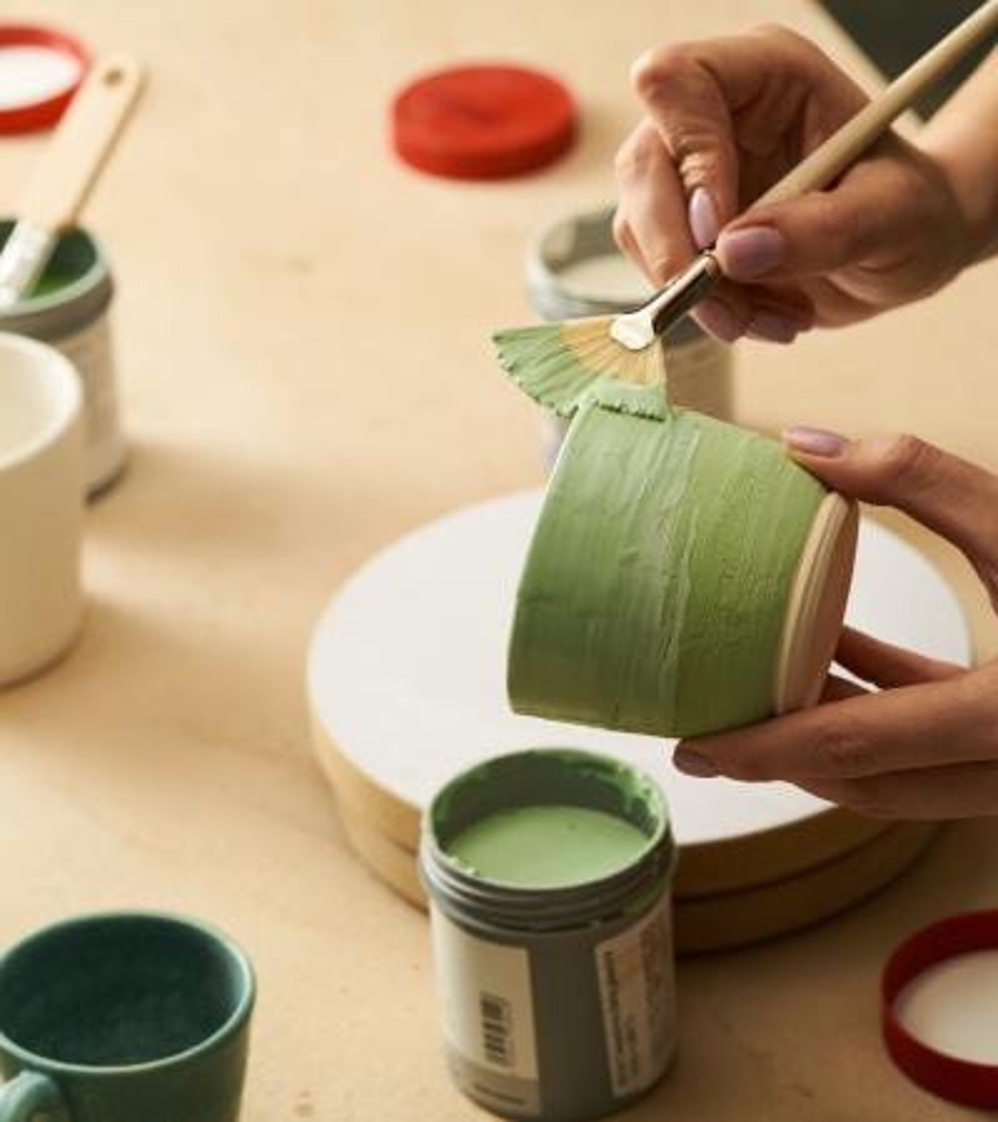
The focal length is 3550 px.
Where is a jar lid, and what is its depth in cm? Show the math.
Location: (482, 120)
Opposite edges: (392, 128), (575, 115)
Size in the image = √((575 - 392)² + (128 - 115)²) = 183 px
Physical size ≈ 7.2 cm
Depth = focal length · physical size / size in the image = 3550 · 7.2 / 183 = 139.7 cm
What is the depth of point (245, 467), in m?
1.24
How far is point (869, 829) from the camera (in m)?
1.03
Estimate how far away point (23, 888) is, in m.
1.05
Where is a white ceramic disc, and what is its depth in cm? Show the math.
Location: (455, 666)
Opposite edges: (310, 666), (964, 656)
Size in the image = √((964 - 310)² + (666 - 656)²) = 654 px
Physical size ≈ 20.2 cm
Depth = focal length · physical size / size in the image = 3550 · 20.2 / 654 = 109.6 cm
